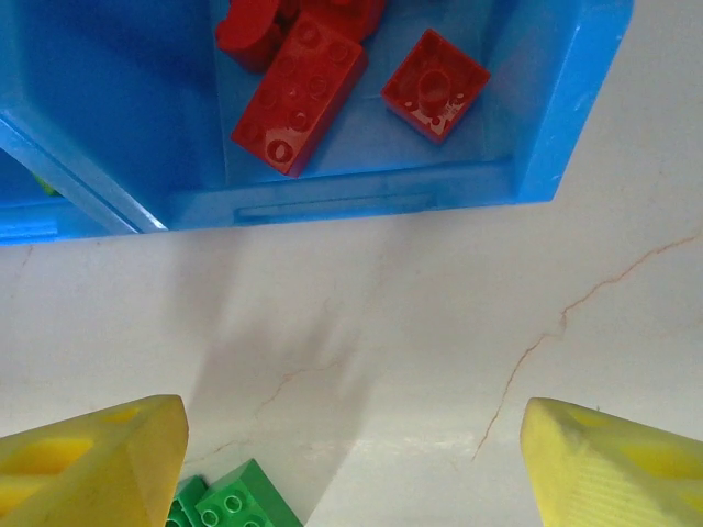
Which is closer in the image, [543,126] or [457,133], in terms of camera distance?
[543,126]

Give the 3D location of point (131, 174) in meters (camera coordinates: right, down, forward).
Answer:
(-0.074, -0.031, 0.146)

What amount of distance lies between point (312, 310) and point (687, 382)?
17.7 cm

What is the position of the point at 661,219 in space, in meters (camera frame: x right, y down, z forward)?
(0.138, -0.020, 0.188)

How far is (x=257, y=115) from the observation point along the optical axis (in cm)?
19.1

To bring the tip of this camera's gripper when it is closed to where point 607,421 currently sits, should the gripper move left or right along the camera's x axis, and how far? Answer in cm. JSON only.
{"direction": "right", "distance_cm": 4.7}

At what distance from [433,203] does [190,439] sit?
189 mm

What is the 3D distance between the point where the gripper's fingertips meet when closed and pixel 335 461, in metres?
0.150

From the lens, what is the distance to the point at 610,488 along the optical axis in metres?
0.065

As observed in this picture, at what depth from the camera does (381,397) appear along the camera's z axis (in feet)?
0.716

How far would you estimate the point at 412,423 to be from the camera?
0.712 feet

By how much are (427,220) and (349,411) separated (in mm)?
105

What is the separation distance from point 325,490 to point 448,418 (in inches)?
3.04

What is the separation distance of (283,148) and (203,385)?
0.134m

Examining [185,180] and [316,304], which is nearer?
[185,180]

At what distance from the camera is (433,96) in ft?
0.585

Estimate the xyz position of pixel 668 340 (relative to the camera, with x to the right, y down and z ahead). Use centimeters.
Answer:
(14.4, 3.5, 19.3)

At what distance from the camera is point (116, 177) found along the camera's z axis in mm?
140

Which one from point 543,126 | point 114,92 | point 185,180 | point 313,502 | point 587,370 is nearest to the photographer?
point 543,126

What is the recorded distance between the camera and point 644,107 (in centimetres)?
18.5

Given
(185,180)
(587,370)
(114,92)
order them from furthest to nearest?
(587,370) > (185,180) > (114,92)

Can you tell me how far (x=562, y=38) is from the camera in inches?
3.72

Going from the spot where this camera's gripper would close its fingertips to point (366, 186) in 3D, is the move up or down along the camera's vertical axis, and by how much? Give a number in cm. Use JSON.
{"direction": "up", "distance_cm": 6.1}

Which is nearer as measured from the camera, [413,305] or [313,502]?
[413,305]

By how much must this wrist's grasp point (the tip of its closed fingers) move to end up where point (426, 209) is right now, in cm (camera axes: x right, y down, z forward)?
(2.6, -5.3, 5.8)

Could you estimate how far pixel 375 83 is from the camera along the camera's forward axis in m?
0.200

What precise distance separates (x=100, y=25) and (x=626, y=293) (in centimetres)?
23.1
